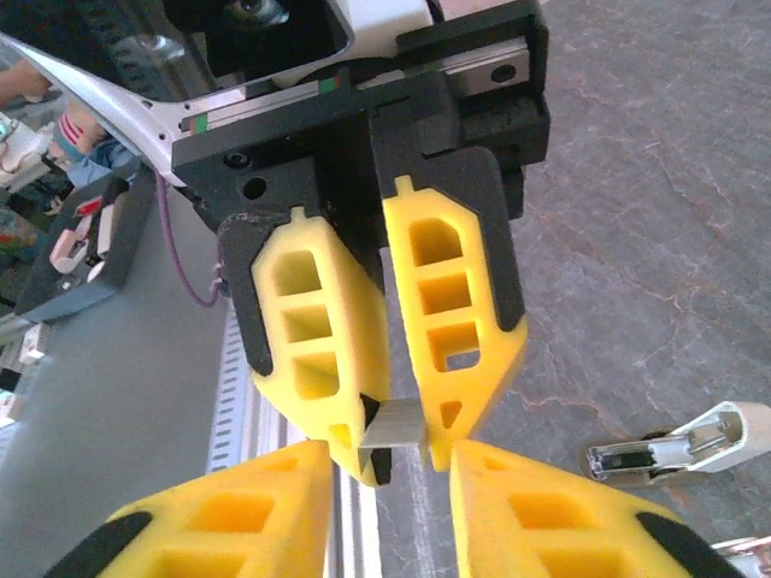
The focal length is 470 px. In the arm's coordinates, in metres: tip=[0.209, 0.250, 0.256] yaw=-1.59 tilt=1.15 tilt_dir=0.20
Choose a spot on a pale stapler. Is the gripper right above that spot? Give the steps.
Pale stapler: at (680, 444)
Going straight down, the gripper lands at: (571, 575)
Offset right in the picture ≈ 0.074 m
Offset up in the picture ≈ 0.056 m
Picture right, in the arm's axes = (cos(yaw), sin(yaw)) = (cos(-1.59), sin(-1.59)) = (-0.019, -1.000)
Picture up, in the arm's axes = (-sin(yaw), cos(yaw)) = (1.000, -0.019)
Move = offset right · picture right + offset up · picture up = 0.074 · (-0.019, -1.000) + 0.056 · (1.000, -0.019) = (0.055, -0.075) m
Target = tip + move = (0.209, 0.250) + (0.055, -0.075) = (0.264, 0.175) m
Distance to move = √(0.055² + (-0.075)²) = 0.093 m
Lined up (within 0.02 m)? 0.093 ≥ 0.02, so no
